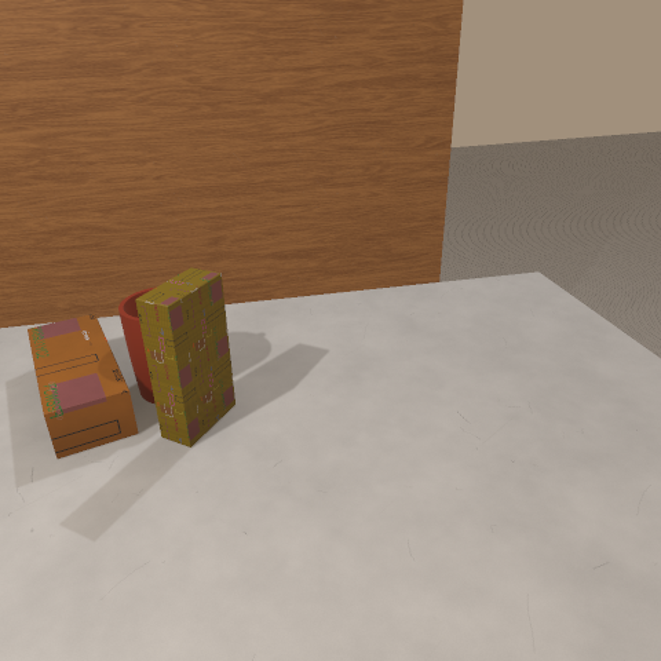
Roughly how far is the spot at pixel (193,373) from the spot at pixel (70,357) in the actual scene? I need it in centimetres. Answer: approximately 14.0 cm
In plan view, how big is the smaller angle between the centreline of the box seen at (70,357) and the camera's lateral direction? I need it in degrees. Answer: approximately 60°
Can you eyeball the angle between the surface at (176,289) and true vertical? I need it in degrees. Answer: approximately 89°
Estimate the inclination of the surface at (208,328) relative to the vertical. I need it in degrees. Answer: approximately 0°
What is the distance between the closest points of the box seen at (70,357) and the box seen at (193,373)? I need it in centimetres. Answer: approximately 2.2 cm
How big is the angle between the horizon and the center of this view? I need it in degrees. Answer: approximately 28°
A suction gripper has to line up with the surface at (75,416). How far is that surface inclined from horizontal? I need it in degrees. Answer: approximately 90°
